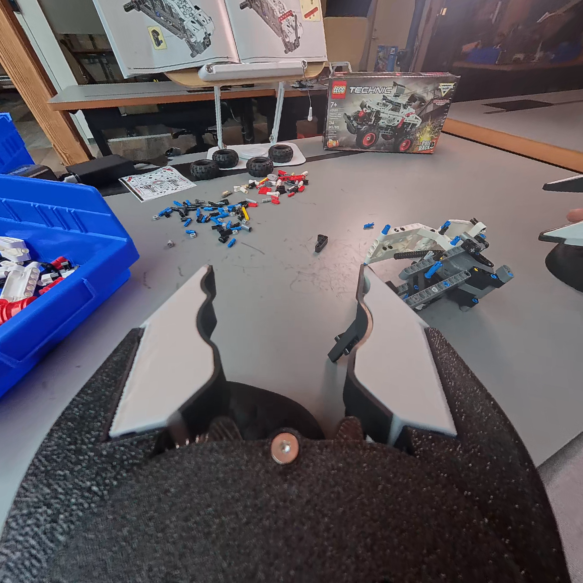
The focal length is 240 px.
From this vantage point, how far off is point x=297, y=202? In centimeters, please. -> 42.8 cm
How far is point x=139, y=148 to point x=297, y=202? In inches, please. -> 133.2 in
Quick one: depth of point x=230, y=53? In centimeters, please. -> 42.0 cm
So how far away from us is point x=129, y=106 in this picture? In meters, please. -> 1.465 m
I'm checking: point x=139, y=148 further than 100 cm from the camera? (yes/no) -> yes
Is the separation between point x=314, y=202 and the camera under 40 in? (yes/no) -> yes
